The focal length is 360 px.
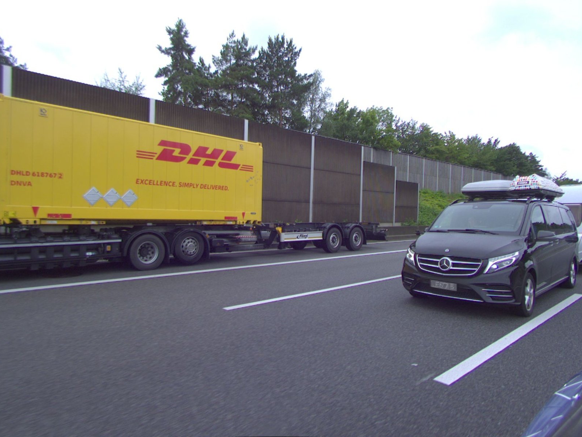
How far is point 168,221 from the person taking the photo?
36.6ft

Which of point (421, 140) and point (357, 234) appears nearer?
point (357, 234)

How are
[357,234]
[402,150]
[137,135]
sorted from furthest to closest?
[402,150], [357,234], [137,135]

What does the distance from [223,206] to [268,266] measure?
2.36m

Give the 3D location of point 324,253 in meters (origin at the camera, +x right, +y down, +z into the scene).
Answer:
(1.32, 1.37, 14.67)

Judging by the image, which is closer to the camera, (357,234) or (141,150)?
(141,150)

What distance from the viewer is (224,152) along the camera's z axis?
1147 cm

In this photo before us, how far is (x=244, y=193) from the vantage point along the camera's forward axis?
12.1 metres

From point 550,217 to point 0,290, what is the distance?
10.6m

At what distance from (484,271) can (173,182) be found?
807cm

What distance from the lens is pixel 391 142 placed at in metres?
44.4

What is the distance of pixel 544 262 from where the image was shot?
20.4 feet

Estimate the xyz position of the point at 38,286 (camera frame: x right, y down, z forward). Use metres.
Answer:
(-5.33, 1.37, 7.40)

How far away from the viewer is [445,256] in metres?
6.04

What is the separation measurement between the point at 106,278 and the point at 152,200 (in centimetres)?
234

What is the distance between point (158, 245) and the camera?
1032cm

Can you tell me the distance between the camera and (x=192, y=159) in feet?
35.1

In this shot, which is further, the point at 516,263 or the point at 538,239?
the point at 538,239

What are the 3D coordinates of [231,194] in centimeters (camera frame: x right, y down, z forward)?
(-196, -74, 1168)

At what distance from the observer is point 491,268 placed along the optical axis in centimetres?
552

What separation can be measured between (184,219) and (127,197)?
224 centimetres

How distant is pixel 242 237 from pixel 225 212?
1.54m

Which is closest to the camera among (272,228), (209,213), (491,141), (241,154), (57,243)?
(57,243)
